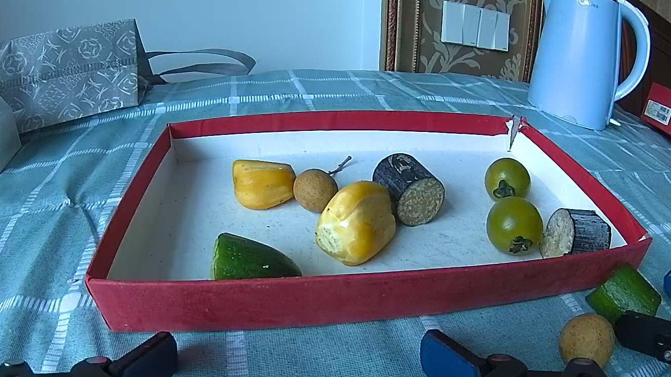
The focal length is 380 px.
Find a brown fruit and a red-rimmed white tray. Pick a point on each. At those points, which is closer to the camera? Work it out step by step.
Brown fruit: pixel (313, 187), depth ≈ 22.1 cm
Red-rimmed white tray: pixel (150, 266), depth ≈ 19.5 cm
Compare the depths: 19.5 < 22.1
Closer to the camera: red-rimmed white tray
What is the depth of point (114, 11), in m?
0.55
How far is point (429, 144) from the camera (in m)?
0.31
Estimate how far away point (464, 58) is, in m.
0.67
